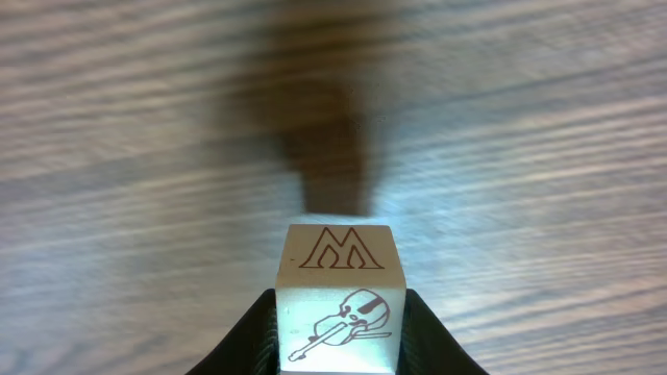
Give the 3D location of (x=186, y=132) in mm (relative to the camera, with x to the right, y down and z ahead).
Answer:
(-50, -19, 113)

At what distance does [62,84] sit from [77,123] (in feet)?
0.042

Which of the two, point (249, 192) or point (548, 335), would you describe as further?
point (548, 335)

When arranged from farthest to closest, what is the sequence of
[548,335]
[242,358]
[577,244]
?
[548,335] → [577,244] → [242,358]

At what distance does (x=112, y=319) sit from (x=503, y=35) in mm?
200

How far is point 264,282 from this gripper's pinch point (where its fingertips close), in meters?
0.059

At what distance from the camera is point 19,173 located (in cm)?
12.3

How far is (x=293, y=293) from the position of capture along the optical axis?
0.258 ft

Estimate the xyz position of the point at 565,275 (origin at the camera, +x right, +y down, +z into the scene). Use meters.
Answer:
(0.095, 0.036, 0.138)

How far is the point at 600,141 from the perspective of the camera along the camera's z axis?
10.9cm

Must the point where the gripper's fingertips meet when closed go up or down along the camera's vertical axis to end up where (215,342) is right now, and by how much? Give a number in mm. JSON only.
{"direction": "down", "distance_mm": 43}

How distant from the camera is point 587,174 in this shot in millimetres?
115

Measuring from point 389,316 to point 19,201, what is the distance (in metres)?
0.146

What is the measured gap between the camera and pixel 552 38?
95 millimetres

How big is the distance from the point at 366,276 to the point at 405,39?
0.067 metres

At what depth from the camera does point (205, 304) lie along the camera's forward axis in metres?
0.154

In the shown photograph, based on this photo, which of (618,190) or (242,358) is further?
(618,190)

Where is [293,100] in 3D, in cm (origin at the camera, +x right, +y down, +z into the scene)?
(-1.3, -2.8, 10.6)

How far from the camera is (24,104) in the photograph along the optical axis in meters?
0.110

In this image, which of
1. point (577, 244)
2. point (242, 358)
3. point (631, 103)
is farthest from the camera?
point (577, 244)

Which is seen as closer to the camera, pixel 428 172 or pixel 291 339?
pixel 291 339

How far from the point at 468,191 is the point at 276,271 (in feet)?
0.271

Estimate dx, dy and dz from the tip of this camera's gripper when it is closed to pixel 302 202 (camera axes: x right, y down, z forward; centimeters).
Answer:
(-1.1, -2.9, 3.0)

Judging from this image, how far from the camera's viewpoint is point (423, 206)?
0.124 m

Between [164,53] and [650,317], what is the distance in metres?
0.219

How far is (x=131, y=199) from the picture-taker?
127 mm

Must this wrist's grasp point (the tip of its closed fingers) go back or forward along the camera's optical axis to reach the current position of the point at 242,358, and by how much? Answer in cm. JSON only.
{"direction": "back", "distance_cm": 3.5}
